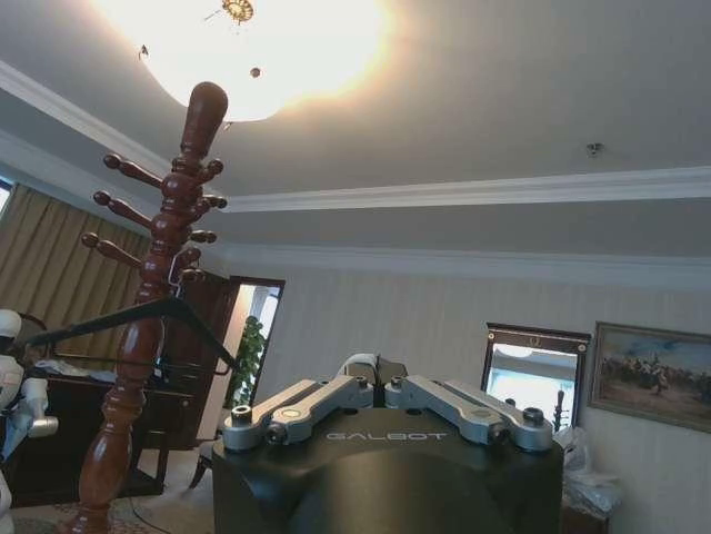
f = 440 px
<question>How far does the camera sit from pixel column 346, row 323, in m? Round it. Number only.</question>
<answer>4.27</answer>
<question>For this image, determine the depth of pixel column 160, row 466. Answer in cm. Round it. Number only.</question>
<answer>341</answer>
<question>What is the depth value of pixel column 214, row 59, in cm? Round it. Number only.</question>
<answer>161</answer>
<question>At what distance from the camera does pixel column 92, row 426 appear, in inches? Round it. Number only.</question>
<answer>117</answer>
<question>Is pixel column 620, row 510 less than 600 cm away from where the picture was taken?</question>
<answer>yes</answer>
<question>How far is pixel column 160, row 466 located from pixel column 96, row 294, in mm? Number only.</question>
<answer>2134</answer>
